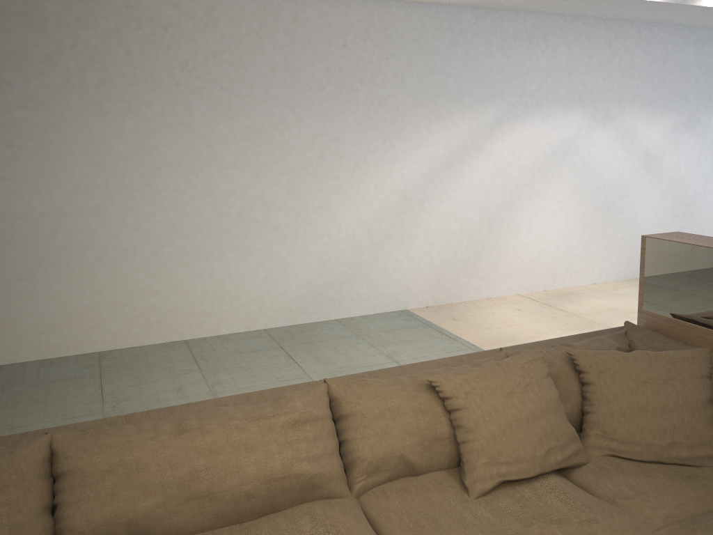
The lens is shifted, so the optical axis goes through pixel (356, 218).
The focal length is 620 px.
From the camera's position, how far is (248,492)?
1658mm

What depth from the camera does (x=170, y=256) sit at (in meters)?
4.37

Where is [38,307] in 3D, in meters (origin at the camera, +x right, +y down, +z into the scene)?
(-2.10, 0.58, 4.06)

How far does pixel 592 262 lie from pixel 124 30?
15.1 feet

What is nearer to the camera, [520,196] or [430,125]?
[430,125]

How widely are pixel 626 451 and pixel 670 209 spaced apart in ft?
16.4

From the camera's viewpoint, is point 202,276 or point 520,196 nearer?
point 202,276

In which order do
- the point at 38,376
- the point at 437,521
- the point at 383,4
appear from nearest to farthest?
1. the point at 437,521
2. the point at 38,376
3. the point at 383,4

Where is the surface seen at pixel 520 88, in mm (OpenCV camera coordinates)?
(1438, -1142, 5399)

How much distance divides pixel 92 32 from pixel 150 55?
0.38 metres

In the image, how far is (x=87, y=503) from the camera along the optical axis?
61.1 inches

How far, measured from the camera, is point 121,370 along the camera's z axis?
3.89m

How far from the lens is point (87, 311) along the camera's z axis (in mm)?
4188

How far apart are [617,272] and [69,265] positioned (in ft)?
16.2

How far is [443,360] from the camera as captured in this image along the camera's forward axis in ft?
7.41

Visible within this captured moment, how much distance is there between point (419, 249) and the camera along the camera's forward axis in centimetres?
518

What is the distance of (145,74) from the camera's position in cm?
416

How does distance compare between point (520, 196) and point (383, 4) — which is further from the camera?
point (520, 196)

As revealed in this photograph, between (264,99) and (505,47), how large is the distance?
2194 millimetres

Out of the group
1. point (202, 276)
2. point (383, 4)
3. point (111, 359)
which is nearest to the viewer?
point (111, 359)

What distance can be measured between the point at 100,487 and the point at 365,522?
710 millimetres

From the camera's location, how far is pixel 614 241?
6056 millimetres

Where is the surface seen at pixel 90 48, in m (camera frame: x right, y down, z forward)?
(-1.73, -1.11, 4.01)
